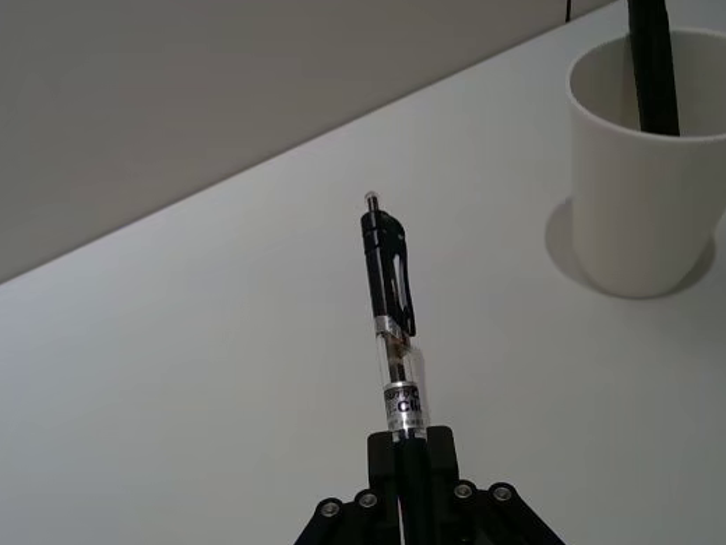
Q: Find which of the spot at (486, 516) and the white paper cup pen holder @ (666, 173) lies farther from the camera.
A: The white paper cup pen holder @ (666, 173)
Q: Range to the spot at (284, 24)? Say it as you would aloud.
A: Three hundred eighty-one millimetres
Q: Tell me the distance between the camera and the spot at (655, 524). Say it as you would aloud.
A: Two hundred fifteen millimetres
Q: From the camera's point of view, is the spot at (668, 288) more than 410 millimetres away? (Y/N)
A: N
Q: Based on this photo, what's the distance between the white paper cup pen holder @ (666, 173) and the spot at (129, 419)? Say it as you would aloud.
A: Two hundred eighty-two millimetres
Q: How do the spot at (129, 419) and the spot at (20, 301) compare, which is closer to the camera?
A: The spot at (129, 419)
